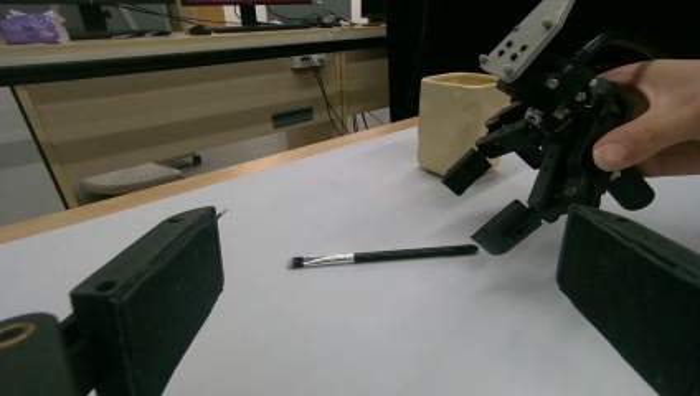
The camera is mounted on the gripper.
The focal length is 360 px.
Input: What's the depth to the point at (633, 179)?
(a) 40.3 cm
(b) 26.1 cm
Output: (b)
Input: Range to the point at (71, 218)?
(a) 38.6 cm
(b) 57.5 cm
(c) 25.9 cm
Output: (a)
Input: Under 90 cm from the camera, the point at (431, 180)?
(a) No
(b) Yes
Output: (b)
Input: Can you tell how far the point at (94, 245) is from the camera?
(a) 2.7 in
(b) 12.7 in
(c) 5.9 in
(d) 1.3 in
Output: (b)
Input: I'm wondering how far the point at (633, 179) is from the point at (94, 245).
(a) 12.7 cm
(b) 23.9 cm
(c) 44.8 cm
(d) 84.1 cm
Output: (c)
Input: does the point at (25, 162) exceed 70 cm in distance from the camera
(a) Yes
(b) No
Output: (a)
